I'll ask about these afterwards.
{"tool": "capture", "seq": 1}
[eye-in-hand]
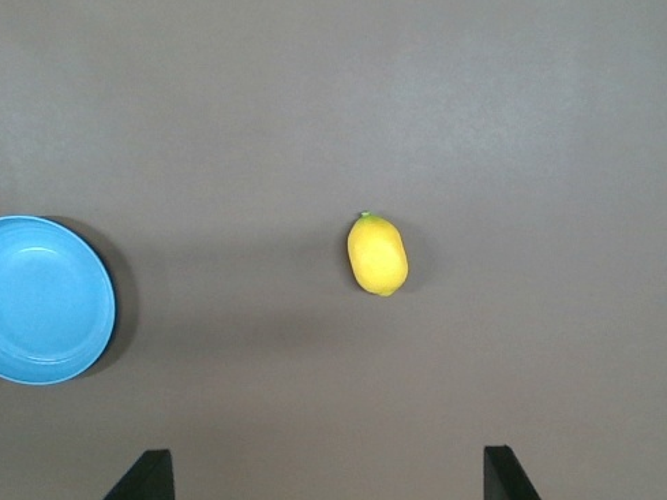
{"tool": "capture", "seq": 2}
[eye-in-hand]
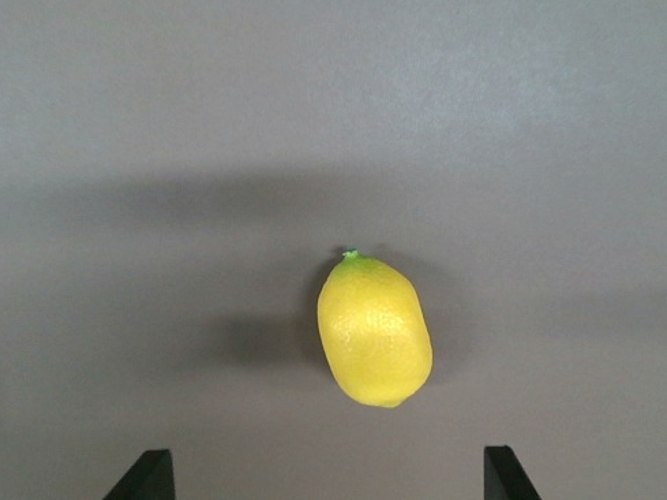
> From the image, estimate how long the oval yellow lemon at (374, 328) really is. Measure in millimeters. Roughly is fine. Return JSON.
{"result_mm": 91}
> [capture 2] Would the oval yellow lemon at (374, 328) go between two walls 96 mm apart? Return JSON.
{"result": true}
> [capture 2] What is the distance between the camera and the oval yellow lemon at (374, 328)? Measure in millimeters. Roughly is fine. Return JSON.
{"result_mm": 275}
